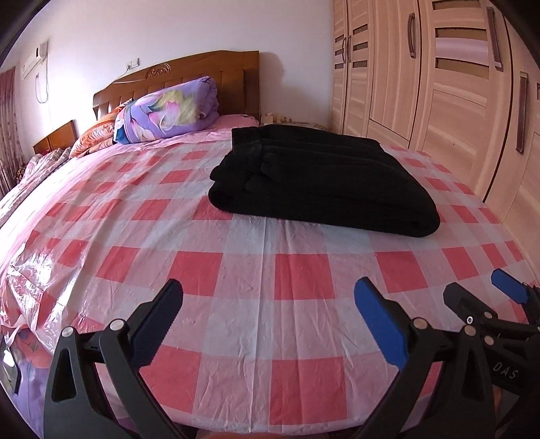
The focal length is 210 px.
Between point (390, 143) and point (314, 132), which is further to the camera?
point (390, 143)

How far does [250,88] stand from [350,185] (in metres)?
1.595

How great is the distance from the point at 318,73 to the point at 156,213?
70.02 inches

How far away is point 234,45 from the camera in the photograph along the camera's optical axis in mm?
1250

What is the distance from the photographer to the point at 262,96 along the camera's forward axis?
1.549 meters

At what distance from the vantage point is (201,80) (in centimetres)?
108.5

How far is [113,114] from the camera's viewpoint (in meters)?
1.161

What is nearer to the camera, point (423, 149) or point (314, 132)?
point (314, 132)

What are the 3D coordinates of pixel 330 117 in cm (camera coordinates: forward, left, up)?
(162.1, -54.5, 93.8)

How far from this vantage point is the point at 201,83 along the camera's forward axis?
106.9 centimetres

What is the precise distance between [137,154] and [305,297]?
622 millimetres

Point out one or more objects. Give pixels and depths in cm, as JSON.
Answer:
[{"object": "rolled purple floral quilt", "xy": [168, 111], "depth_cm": 99.2}, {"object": "wooden headboard", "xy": [189, 74], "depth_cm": 130.6}, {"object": "red-and-white checked bed cover", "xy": [236, 270], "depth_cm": 20.9}]

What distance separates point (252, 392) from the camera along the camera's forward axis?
11.6cm

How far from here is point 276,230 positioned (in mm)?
254

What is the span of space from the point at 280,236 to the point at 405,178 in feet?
0.623

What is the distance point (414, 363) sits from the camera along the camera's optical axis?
0.042 metres

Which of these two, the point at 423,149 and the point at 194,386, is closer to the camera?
the point at 194,386

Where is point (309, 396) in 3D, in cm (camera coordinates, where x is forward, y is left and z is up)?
(11.2, -3.0, -12.7)
